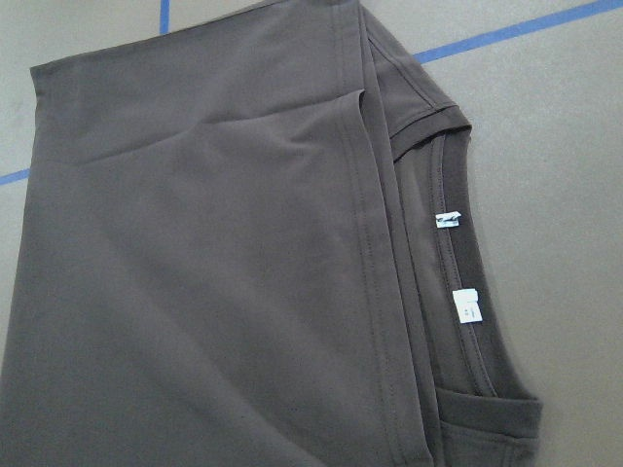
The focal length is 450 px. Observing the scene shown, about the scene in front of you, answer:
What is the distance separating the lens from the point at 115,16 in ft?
1.507

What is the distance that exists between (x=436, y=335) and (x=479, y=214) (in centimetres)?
7.8

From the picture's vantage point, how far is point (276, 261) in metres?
0.306

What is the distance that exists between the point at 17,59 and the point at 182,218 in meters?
0.321

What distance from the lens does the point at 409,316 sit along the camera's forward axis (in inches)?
10.47

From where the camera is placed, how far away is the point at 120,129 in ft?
1.310

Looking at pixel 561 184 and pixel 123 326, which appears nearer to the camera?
pixel 561 184

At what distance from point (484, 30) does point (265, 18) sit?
18.3 cm

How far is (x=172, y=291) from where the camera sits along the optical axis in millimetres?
323

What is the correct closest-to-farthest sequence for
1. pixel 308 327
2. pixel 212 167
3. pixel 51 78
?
pixel 308 327, pixel 212 167, pixel 51 78

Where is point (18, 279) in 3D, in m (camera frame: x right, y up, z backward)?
(-0.246, -0.040, -0.374)

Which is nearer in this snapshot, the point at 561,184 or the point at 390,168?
the point at 561,184

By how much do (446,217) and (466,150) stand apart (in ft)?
0.161

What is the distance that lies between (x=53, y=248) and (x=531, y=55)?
0.391m

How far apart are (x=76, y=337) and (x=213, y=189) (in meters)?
0.151

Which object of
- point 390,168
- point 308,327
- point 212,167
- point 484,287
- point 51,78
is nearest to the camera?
point 484,287

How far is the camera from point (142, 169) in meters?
0.374

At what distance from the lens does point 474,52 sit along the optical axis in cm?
31.4

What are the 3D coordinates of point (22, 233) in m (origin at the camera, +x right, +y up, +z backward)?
(-0.252, -0.001, -0.391)

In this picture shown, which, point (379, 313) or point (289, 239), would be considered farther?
point (289, 239)

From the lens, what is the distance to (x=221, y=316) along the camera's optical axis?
0.304 m

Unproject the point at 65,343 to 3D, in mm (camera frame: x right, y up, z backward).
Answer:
(-185, -84, -337)

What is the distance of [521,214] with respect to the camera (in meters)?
0.267
